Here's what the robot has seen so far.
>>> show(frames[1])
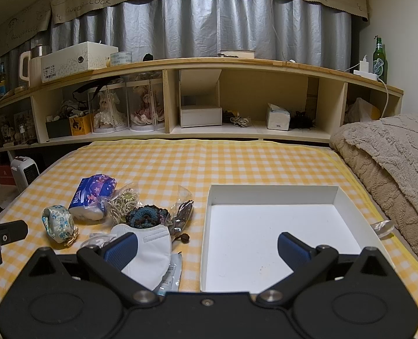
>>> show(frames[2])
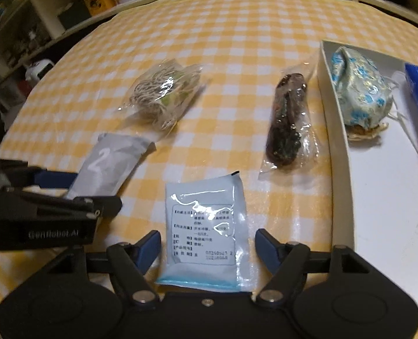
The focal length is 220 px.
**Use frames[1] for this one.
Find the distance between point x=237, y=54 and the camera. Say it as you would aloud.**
Seventy-seven centimetres

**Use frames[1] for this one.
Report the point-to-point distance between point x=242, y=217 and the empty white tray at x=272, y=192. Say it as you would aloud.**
Nine centimetres

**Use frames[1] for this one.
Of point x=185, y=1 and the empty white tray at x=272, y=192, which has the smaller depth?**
The empty white tray at x=272, y=192

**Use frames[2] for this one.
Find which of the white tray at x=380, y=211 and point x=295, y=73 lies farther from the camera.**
Point x=295, y=73

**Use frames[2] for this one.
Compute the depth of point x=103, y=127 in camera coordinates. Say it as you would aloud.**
Twenty-five centimetres

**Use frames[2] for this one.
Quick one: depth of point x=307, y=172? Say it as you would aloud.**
Eighteen centimetres

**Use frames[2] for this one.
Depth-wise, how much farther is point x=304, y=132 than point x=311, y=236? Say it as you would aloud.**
Three centimetres

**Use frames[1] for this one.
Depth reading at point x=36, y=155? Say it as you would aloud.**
Eighty-seven centimetres

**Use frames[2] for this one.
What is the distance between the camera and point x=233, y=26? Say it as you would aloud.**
Thirty-two centimetres

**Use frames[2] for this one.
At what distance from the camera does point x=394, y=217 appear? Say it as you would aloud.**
Thirteen centimetres

